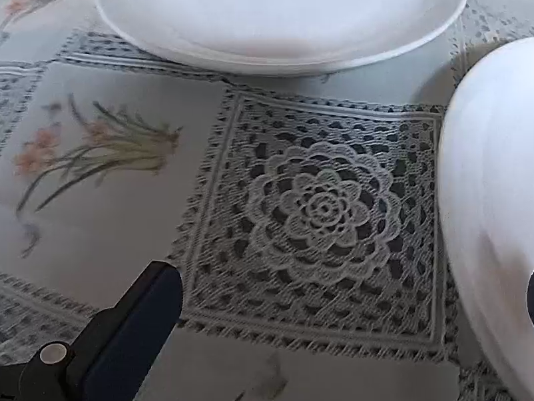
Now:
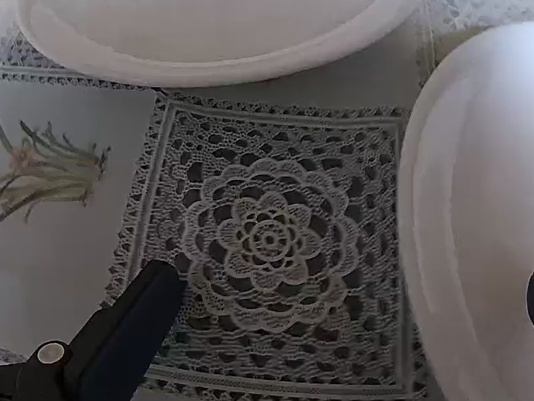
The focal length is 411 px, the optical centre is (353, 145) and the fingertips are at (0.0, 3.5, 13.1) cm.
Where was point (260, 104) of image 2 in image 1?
[317, 98]
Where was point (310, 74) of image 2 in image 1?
[359, 72]
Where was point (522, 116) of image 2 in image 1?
out of view
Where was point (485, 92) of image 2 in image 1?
[508, 97]
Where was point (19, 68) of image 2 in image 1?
[93, 57]
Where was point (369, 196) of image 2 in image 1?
[411, 176]
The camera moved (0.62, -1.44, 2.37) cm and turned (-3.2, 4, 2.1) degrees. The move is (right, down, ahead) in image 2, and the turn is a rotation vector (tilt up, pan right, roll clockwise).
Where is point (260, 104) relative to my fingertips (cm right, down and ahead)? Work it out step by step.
Same point in image 1: (317, 98)
Lens distortion: small
With the camera's turn undone = (317, 98) rotated by (3.2, -4, -2.1) degrees = (285, 76)
Shift in y = 76 − 104 = -28 px
Pixels from centre = 76 − 145 = -69 px
Depth = (focal length × move down − pixels from centre × move ahead) / shift = (411 × (-1.44) − (-69) × 2.37) / (-28) = (-591.84 − (-163.53)) / (-28) = -428.31 / (-28) = 15.3 cm
Right of the camera = (x − centre x) × depth / focal length = (260 − 353) × 15.3 / 411 = -3.5 cm
Down from the camera = (y − centre y) × depth / focal length = (104 − 145) × 15.3 / 411 = -1.5 cm
Offset = (right, down, depth) − fingertips = (-3.5, -1.5, 15.3) − (0.0, 3.5, 13.1) = (-3.5, -5.0, 2.2) cm
Between the fingers? no
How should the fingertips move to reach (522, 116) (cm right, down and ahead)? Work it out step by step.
Same point in image 1: out of view, so can't triangulate
Depth ≈ 15.2 cm
Right of the camera ≈ 6.7 cm
Down from the camera ≈ -1.1 cm
Offset = (right, down, depth) − fingertips = (6.7, -1.1, 15.2) − (0.0, 3.5, 13.1) = (6.7, -4.6, 2.1) cm
Between the fingers? no
